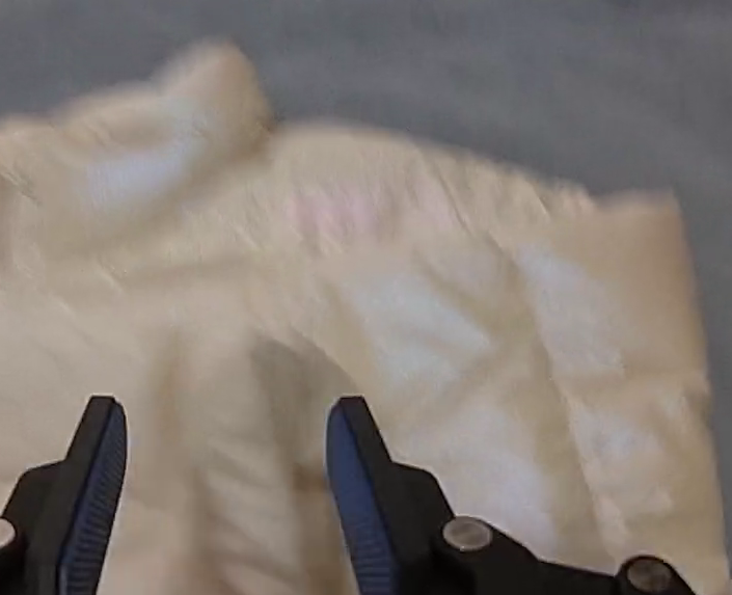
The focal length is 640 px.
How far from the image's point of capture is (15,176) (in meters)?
0.287

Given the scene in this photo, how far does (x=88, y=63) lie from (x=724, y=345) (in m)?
0.447

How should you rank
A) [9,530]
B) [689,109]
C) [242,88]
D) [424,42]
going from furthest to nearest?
[424,42]
[689,109]
[242,88]
[9,530]

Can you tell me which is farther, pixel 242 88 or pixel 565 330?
pixel 242 88

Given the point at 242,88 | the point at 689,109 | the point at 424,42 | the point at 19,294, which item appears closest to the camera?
the point at 19,294

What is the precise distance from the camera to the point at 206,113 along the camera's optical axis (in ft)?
0.948

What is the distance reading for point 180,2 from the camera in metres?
0.455

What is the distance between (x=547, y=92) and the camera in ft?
1.194

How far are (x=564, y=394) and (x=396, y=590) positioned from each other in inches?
5.23

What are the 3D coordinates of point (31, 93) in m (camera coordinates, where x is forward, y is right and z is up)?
(0.404, -0.241, 0.150)

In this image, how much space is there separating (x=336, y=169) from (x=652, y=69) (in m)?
0.239

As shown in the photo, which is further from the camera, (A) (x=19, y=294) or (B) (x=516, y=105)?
(B) (x=516, y=105)

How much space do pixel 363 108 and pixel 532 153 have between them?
102 mm

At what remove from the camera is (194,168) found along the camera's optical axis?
284mm

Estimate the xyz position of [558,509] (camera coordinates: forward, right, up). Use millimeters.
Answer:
(174, 58, -61)

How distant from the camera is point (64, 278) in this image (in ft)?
0.891

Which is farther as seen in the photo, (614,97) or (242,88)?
(614,97)

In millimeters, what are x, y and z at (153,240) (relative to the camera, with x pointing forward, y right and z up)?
(277, -96, 26)

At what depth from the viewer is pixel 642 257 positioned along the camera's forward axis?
221 mm

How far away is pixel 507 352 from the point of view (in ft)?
0.662

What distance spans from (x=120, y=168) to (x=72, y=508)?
23.4 cm

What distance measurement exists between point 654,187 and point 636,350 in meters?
0.155

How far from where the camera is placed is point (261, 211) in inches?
11.05
